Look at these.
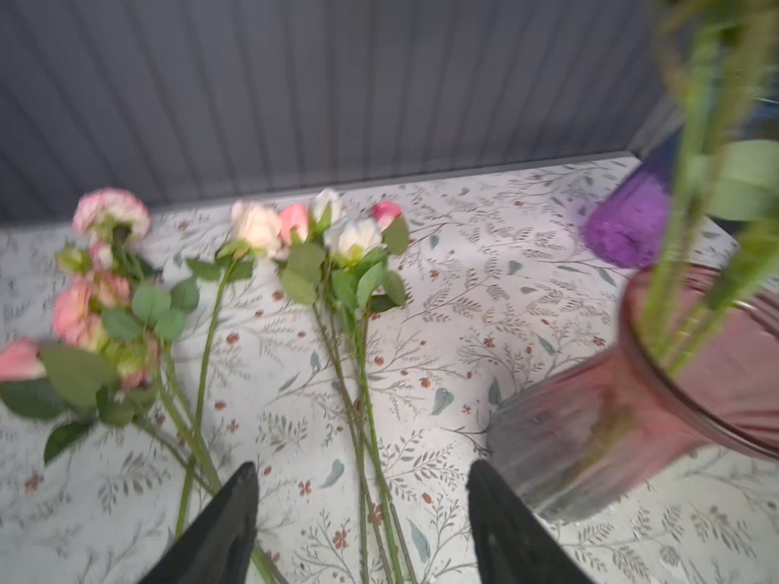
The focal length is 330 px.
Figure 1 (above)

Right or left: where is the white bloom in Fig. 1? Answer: Left.
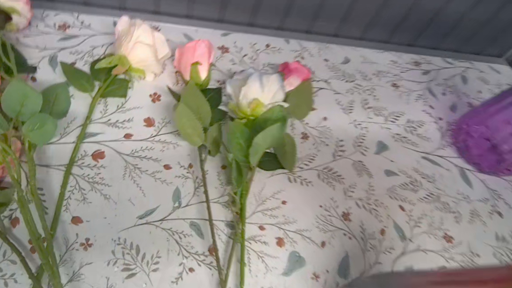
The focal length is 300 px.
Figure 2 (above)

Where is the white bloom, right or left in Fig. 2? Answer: Left.
